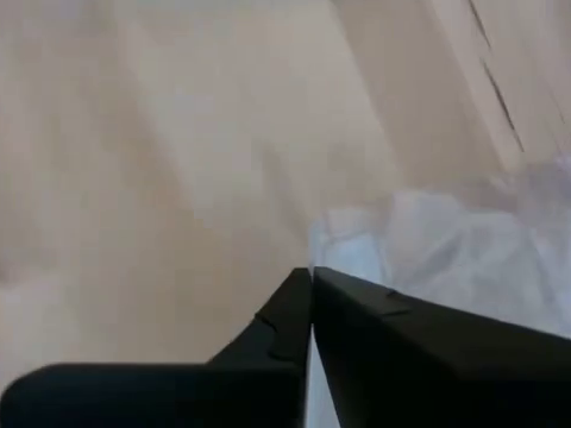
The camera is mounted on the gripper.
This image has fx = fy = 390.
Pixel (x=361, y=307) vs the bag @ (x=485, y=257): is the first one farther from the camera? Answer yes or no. no
